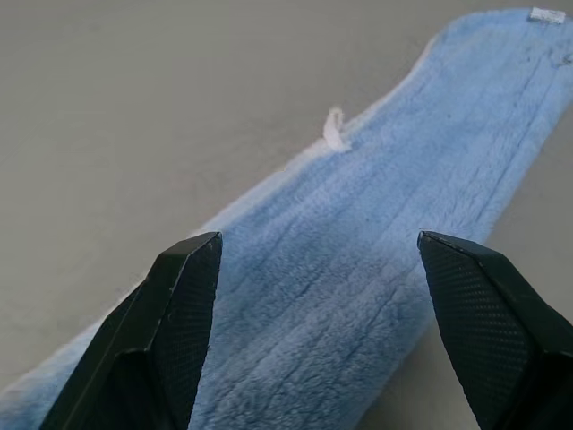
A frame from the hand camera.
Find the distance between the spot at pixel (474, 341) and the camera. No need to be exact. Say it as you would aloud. Three inches.
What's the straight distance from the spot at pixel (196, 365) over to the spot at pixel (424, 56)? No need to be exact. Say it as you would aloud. Eight inches.
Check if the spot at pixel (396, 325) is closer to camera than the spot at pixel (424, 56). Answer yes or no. Yes.
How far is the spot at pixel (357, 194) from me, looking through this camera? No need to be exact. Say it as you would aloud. Six inches.
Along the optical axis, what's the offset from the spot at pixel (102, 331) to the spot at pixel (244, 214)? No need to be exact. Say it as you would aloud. Three inches.
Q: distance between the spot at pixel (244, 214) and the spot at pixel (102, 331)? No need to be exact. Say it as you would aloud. Three inches.
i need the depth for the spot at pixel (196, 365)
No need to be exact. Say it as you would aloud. Three inches.
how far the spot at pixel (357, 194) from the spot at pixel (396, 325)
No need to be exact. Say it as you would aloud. Two inches.
